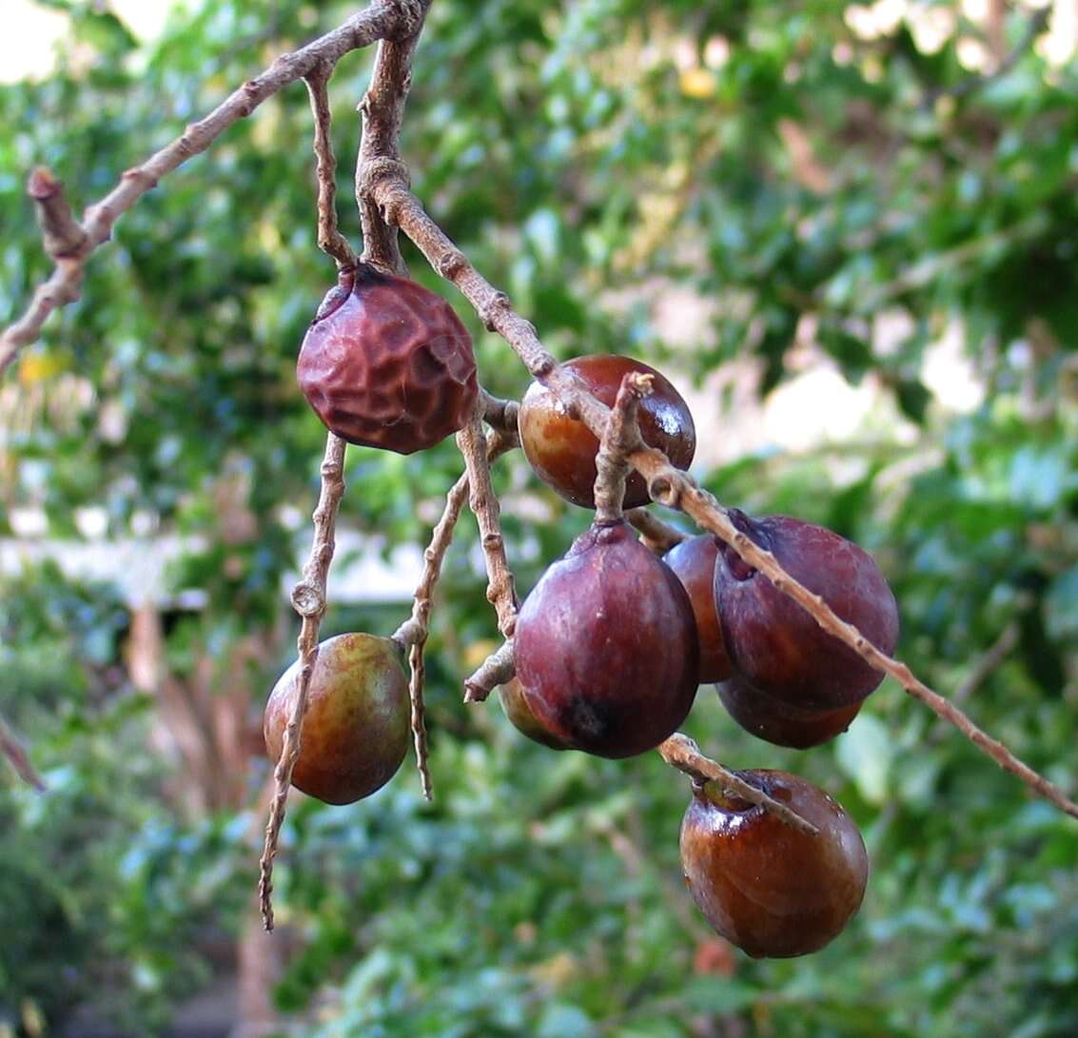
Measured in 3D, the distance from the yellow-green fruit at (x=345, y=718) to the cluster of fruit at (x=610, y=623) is 39 mm.
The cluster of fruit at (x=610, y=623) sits 188 mm from the camera.
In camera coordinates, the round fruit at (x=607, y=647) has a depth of 188 mm.
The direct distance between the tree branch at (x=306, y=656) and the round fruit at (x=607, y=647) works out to 32 mm.
